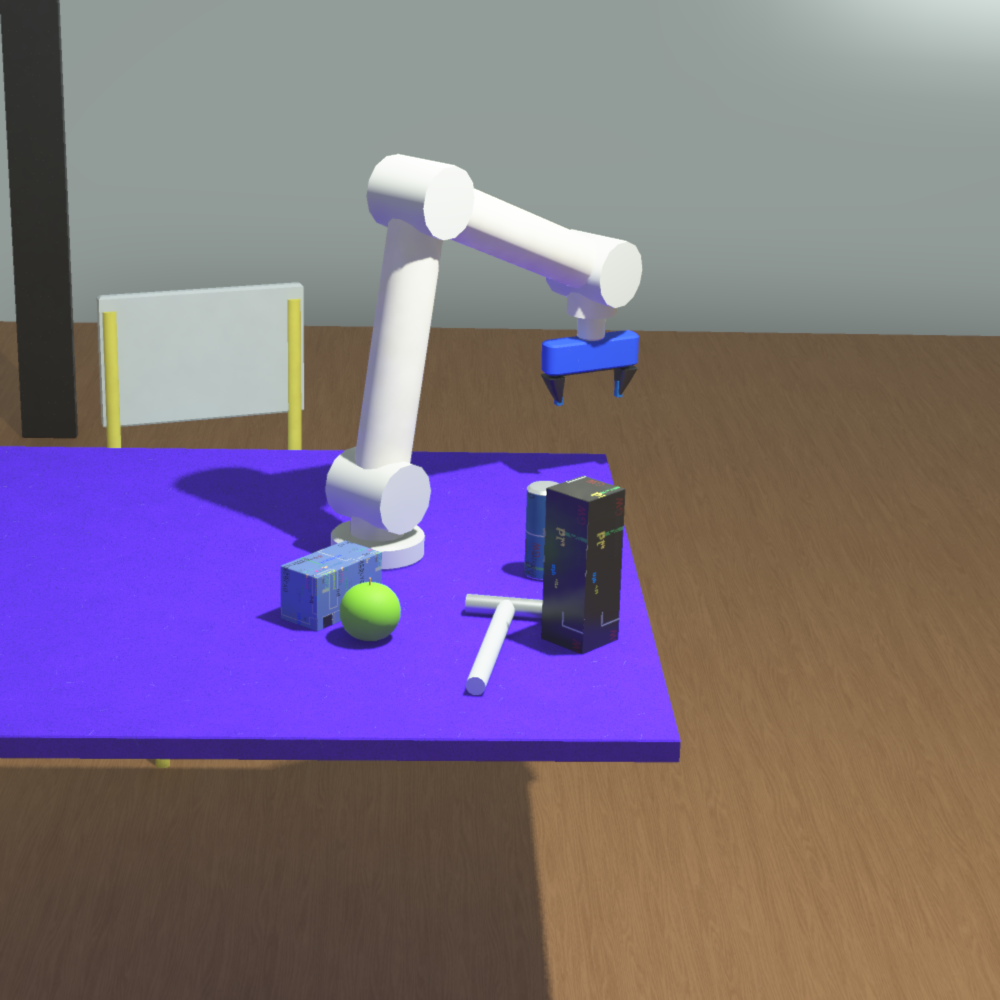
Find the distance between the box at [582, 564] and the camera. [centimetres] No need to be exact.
275

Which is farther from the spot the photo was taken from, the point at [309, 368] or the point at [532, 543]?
point at [309, 368]

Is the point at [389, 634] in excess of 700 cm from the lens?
no

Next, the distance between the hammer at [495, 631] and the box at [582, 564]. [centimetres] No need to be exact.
15

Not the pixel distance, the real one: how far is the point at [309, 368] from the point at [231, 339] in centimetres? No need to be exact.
247

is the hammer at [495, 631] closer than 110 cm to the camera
no

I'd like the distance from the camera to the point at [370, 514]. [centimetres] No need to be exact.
303

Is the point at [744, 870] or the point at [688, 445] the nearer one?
point at [744, 870]

